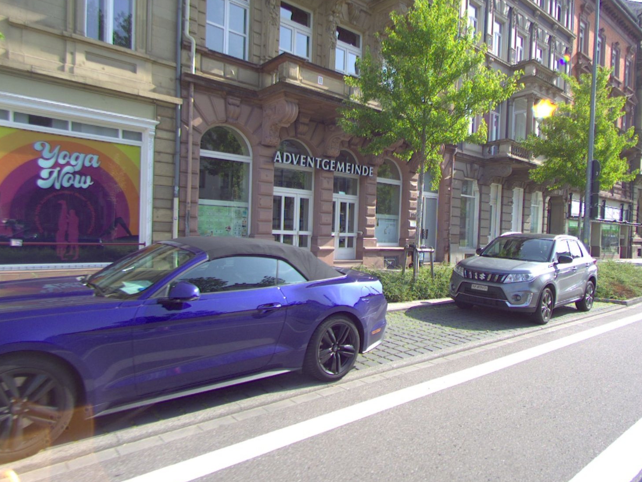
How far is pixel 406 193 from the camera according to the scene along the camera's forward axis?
17.0m

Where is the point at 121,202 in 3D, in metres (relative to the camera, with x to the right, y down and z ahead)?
(-4.84, -0.90, 10.64)

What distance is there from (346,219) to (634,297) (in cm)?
857

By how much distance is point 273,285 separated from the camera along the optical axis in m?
4.14

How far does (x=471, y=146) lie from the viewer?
1941 cm

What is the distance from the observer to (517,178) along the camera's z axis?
2131cm

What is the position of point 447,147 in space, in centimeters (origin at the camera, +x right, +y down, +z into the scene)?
(536, -378, 1828)

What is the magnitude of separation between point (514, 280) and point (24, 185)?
10084mm

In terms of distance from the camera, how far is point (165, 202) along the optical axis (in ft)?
36.0

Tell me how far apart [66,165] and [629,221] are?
3207cm

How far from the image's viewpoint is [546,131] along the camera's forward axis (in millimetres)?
17626

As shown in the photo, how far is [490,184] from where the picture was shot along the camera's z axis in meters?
20.6

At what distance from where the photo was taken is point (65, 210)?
32.5 ft

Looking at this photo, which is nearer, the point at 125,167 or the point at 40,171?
the point at 40,171

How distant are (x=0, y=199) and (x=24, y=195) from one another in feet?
1.42

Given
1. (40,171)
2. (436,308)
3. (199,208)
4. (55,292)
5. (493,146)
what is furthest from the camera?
(493,146)

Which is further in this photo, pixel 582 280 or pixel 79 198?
pixel 79 198

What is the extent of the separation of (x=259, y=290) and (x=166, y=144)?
816cm

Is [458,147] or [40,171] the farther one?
[458,147]

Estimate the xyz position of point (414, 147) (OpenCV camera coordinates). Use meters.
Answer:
(2.22, -2.11, 10.25)

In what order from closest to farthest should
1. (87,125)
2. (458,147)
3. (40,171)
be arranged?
(40,171) → (87,125) → (458,147)

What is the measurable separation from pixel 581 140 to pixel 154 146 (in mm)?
15728

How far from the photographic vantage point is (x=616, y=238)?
32669 mm
